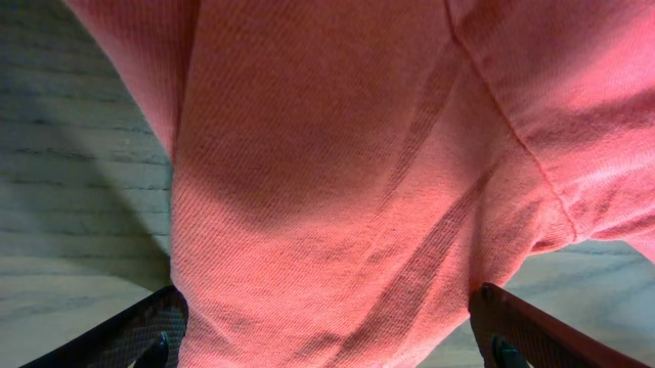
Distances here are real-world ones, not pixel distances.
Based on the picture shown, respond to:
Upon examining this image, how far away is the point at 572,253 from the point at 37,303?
18.4 centimetres

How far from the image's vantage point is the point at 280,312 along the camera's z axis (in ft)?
0.319

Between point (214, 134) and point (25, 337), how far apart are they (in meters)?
0.090

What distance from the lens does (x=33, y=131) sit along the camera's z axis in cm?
6.4

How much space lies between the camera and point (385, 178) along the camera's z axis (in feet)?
0.271

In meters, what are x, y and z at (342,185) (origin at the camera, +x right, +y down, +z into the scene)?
(0.003, 0.000, 0.080)

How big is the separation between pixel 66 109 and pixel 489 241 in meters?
0.110

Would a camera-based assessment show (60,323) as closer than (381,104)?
No

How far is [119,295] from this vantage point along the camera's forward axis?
0.309ft

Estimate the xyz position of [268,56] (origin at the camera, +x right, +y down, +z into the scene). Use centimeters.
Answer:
(-1.1, -2.4, 6.2)

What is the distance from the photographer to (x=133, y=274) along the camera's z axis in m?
0.091

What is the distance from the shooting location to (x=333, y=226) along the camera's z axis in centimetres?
8.6

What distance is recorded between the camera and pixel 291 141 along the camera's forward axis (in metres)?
0.072

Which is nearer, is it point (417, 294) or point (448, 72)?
point (448, 72)

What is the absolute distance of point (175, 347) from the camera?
88 millimetres

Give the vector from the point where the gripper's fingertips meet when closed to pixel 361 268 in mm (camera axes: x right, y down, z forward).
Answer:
(10, -9, 1)

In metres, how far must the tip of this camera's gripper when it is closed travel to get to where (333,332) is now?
0.019

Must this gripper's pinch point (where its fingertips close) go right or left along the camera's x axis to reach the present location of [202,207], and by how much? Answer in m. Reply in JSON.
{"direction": "left", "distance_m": 0.028}

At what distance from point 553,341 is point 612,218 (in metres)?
0.070

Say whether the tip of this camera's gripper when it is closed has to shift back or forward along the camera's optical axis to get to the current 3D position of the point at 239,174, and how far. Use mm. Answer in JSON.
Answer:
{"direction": "back", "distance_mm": 22}

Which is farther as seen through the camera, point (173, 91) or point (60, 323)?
point (60, 323)

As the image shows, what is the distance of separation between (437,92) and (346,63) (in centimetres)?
2.3

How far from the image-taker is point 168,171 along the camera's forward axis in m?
0.075

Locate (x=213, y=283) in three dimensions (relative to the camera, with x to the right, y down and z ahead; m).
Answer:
(-0.030, 0.026, 0.086)

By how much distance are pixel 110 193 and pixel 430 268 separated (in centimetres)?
8.8
